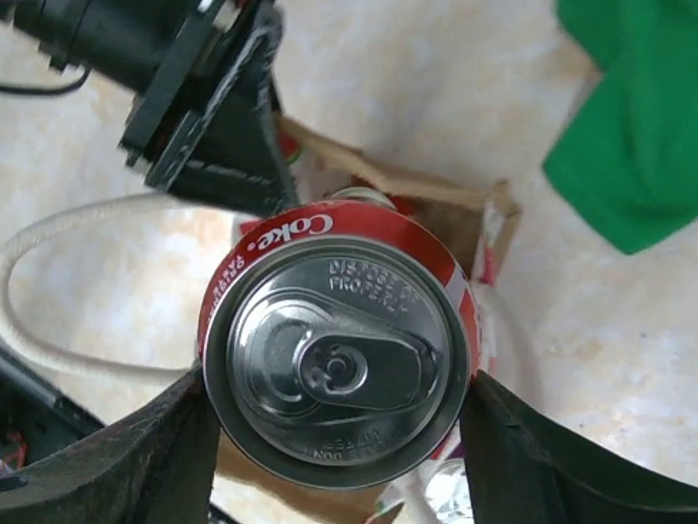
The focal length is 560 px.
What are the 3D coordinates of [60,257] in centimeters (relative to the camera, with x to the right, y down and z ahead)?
(-26.9, -0.4, 52.6)

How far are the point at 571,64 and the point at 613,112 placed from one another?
0.192ft

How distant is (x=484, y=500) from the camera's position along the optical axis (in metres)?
0.103

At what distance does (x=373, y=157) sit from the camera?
444 millimetres

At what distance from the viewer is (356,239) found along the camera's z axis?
11.5 centimetres

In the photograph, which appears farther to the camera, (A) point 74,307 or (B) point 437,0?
(A) point 74,307

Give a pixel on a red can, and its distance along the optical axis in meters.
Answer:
[334, 353], 0.114 meters

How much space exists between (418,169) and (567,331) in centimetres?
16.4

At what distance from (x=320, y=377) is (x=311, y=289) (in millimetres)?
18

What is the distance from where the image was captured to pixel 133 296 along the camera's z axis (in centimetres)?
50.3

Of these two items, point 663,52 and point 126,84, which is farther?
point 663,52

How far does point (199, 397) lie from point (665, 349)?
1.210 ft

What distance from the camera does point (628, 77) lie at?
299mm

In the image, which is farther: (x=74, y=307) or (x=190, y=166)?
(x=74, y=307)

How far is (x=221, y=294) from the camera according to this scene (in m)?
0.118

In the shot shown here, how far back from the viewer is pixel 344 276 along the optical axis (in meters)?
0.115

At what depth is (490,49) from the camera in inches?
16.53

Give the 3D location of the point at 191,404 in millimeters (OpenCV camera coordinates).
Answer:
(-32, 29, 113)
